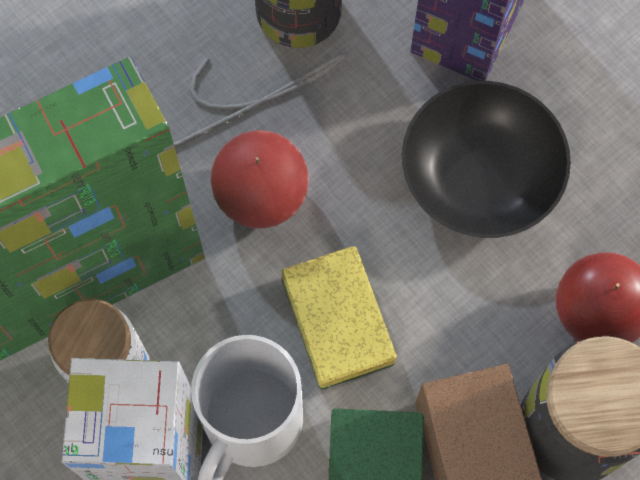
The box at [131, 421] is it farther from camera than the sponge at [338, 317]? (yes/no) no
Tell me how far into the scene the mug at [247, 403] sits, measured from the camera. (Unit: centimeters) 103.0 cm from the camera.
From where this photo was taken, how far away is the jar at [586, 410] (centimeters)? About 89.7 cm from the camera.
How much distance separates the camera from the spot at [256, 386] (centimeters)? The spot at [256, 386] sits about 103.4 cm away.
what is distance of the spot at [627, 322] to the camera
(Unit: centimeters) That's 99.1 cm.
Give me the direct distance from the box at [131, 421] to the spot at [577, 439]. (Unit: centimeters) Somewhere around 30.0 cm.
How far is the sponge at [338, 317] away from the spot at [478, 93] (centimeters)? Roughly 22.4 cm in a straight line.
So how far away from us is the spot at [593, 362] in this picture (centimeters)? Looks like 90.7 cm.
